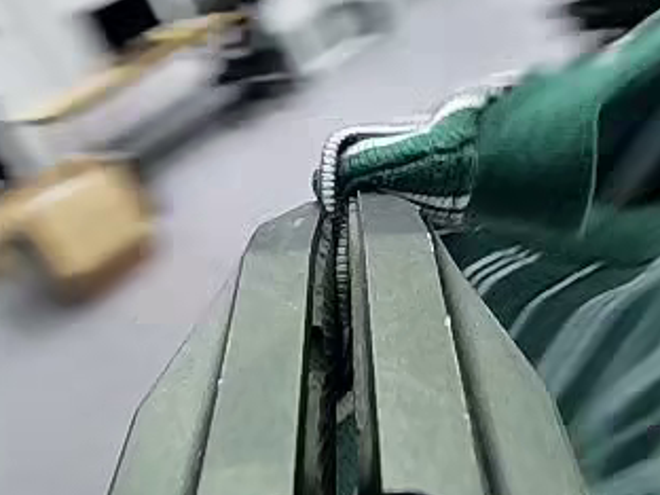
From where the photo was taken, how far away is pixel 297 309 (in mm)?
73

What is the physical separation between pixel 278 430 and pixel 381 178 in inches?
1.86

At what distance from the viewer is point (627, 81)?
0.126 meters

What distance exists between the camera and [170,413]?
63 mm

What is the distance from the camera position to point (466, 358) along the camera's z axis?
6.7 centimetres

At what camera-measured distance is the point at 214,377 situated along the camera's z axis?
66 millimetres

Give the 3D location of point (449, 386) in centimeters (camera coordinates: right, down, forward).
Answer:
(1.2, 1.3, 6.5)

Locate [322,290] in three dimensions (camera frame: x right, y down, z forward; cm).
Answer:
(-0.1, 0.5, 7.9)

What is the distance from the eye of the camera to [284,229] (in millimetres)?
86

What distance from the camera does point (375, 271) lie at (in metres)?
0.077

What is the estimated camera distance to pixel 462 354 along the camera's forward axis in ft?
0.220

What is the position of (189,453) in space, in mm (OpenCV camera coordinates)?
(-13, 19, 60)

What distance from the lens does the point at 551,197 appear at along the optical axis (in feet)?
0.391
